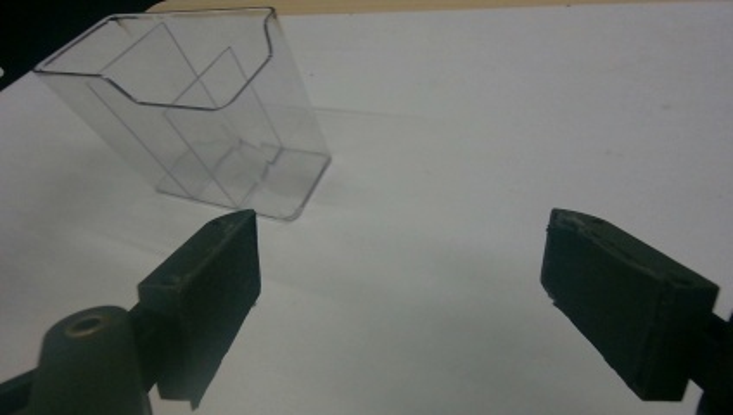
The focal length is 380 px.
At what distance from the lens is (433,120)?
25.5 cm

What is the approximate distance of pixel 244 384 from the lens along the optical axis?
173 millimetres

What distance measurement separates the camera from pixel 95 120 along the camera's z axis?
0.692 ft

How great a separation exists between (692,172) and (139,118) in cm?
28.2

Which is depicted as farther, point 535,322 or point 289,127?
point 289,127

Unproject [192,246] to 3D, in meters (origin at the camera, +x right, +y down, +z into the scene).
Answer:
(-0.035, 0.008, 0.076)

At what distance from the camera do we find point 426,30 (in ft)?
1.078

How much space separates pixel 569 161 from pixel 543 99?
5.7 cm

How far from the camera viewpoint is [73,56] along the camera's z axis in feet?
0.698

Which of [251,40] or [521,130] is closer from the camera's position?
[251,40]

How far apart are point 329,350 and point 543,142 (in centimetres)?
16.8

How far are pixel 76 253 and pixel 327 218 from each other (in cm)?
17.7

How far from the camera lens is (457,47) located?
0.991 ft

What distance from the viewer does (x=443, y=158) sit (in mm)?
232

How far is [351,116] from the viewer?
0.277 m

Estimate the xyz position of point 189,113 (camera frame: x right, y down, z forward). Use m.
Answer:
(-0.079, -0.042, 0.167)
